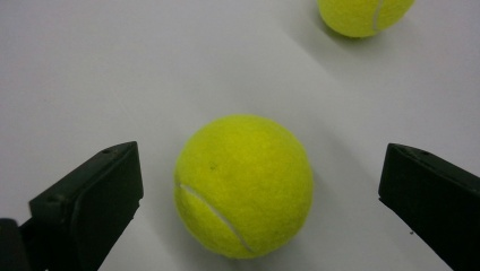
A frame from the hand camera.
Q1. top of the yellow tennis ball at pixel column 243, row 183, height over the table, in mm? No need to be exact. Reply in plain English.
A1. It reaches 66 mm.

